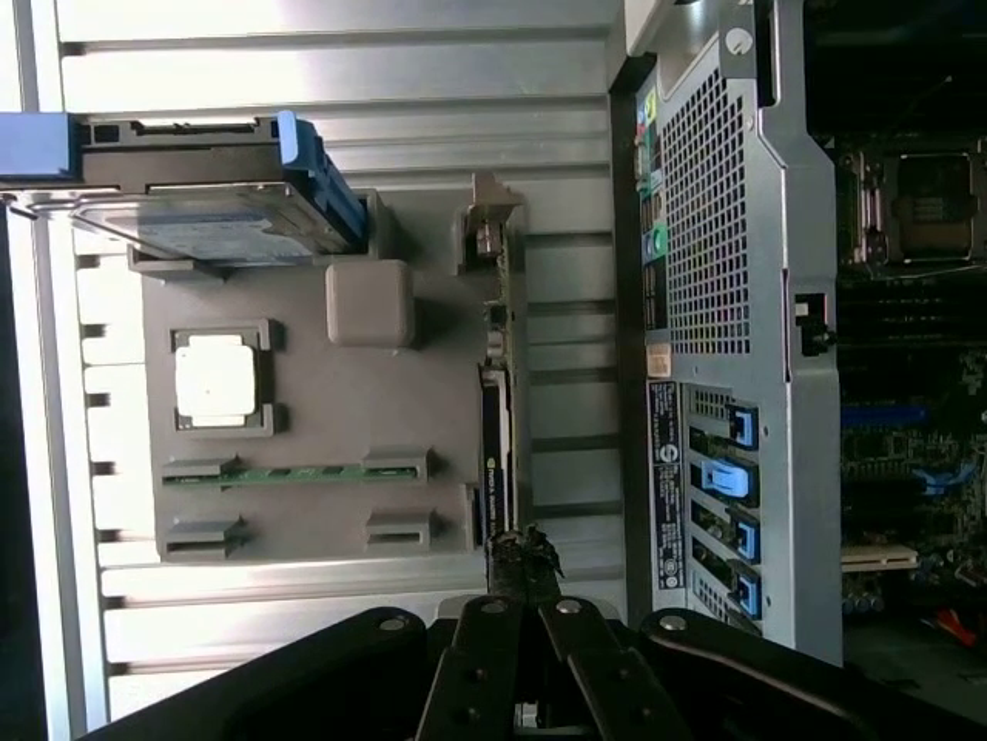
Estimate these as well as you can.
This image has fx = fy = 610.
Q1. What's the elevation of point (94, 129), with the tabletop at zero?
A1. Approximately 157 millimetres

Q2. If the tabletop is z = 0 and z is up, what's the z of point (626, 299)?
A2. Approximately 15 millimetres

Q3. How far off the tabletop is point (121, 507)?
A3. Approximately 0 millimetres

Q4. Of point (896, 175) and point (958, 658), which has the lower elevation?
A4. Point (896, 175)

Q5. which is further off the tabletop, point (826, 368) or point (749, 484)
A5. Point (826, 368)

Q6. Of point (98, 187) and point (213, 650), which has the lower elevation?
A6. Point (213, 650)

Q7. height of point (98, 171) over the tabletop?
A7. Approximately 156 millimetres

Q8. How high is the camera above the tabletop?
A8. Approximately 356 millimetres

